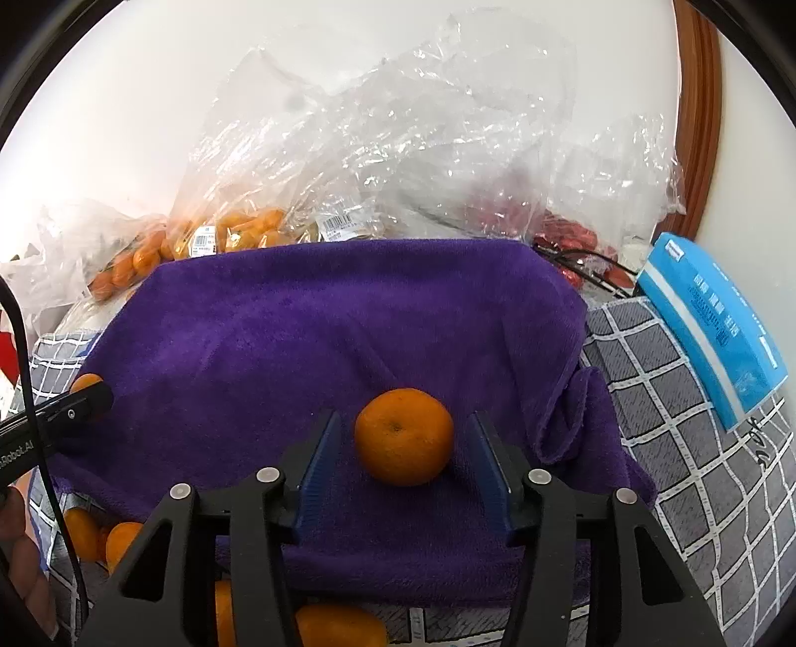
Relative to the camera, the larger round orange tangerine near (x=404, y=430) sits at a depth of 11.2 centimeters.
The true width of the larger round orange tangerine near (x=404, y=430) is 3.9 centimeters.
